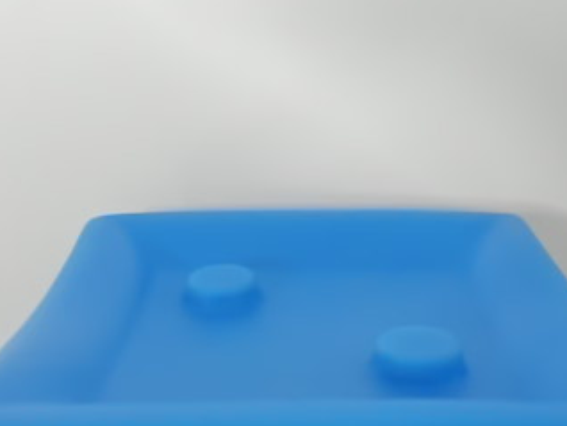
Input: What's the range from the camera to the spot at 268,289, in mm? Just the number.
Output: 93
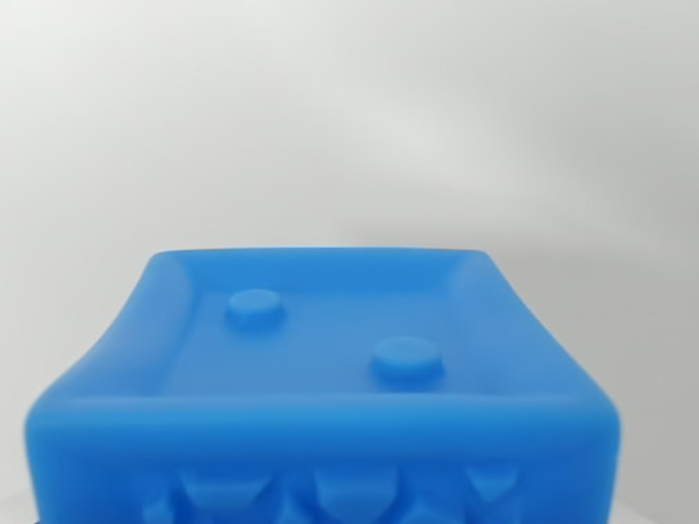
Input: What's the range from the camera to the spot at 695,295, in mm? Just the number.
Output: 177
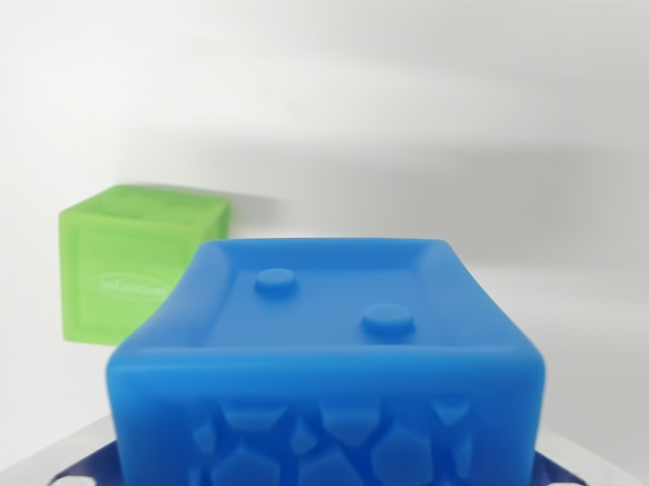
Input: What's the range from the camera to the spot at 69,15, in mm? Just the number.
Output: 223
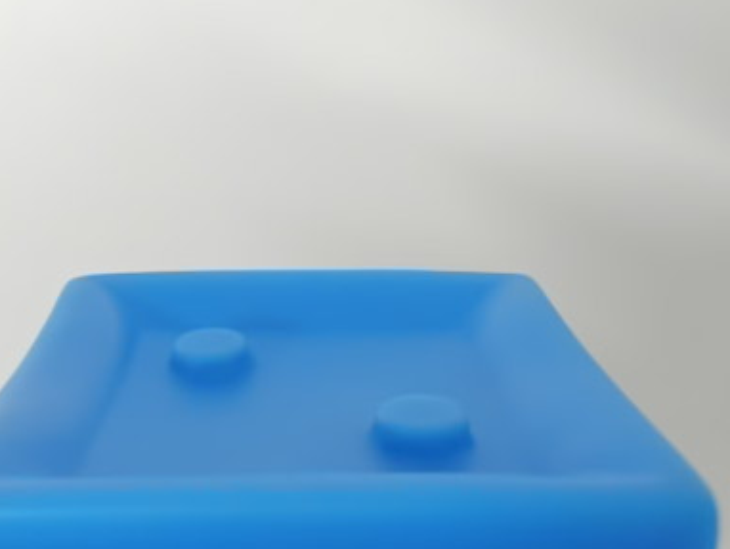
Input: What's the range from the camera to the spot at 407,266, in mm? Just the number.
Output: 251
